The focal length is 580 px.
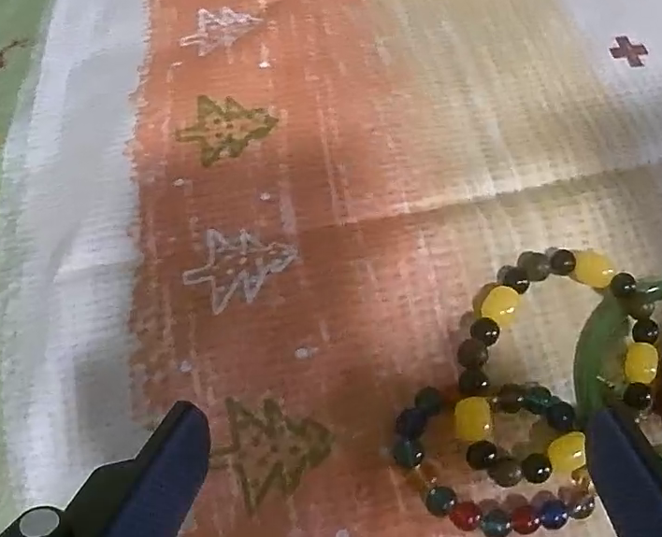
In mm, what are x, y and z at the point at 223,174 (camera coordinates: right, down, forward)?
(-44, -38, 228)

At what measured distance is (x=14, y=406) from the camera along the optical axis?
0.636 ft

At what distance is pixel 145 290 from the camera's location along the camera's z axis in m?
0.207

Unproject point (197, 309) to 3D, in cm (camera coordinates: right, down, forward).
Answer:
(-4.8, 1.5, 20.2)

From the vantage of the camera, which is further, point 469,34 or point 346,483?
point 469,34

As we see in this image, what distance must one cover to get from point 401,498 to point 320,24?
0.213 m

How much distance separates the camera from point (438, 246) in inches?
8.08

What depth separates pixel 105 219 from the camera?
22.4 centimetres

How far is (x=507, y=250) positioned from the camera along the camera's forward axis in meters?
0.201

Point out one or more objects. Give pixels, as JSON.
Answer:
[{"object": "multicolour bead bracelet", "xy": [500, 519]}]

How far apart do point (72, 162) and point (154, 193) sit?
0.051 m

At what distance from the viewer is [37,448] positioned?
18.6 cm

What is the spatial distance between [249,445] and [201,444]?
2.55 inches

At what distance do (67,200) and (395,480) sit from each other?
0.575ft

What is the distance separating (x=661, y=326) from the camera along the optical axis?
18.2 centimetres

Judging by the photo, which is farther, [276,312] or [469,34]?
[469,34]

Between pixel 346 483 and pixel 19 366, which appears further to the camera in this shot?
pixel 19 366

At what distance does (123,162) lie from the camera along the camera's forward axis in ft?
0.774
